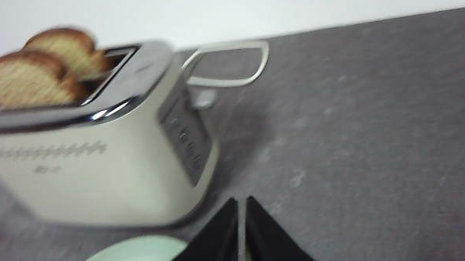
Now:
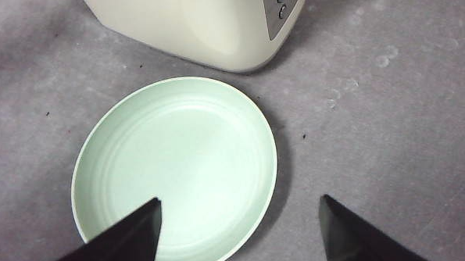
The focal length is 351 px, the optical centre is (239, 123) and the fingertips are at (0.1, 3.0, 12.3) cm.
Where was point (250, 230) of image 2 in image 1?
out of view
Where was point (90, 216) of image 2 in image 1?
out of view
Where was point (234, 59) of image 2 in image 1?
[165, 214]
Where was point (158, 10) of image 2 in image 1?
[86, 186]
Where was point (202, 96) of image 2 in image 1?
[140, 258]
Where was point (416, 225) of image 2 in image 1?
out of view
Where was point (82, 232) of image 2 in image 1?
out of view
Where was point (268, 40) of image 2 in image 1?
[190, 188]
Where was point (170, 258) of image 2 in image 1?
out of view
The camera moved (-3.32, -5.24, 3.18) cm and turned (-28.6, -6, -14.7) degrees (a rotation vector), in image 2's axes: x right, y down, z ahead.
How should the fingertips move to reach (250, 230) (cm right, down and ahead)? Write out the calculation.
In image 1: out of view, so can't triangulate
Estimated depth ≈ 29.4 cm
Right of the camera = (x - centre x) · depth / focal length = (250 - 239) · 29.4 / 351 = 0.9 cm
Down from the camera = (y - centre y) · depth / focal length = (230 - 123) · 29.4 / 351 = 9.0 cm
Offset = (right, down, depth) - fingertips = (0.9, 9.0, 29.4) - (0.1, 3.0, 12.3) = (0.8, 6.0, 17.1) cm
Would closing now pinch that exact spot? no
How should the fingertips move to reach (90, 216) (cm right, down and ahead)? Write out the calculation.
In image 1: out of view, so can't triangulate
Estimated depth ≈ 33.4 cm
Right of the camera = (x - centre x) · depth / focal length = (90 - 239) · 33.4 / 351 = -14.2 cm
Down from the camera = (y - centre y) · depth / focal length = (216 - 123) · 33.4 / 351 = 8.8 cm
Offset = (right, down, depth) - fingertips = (-14.2, 8.8, 33.4) - (0.1, 3.0, 12.3) = (-14.3, 5.8, 21.1) cm
Would closing now pinch that exact spot? no
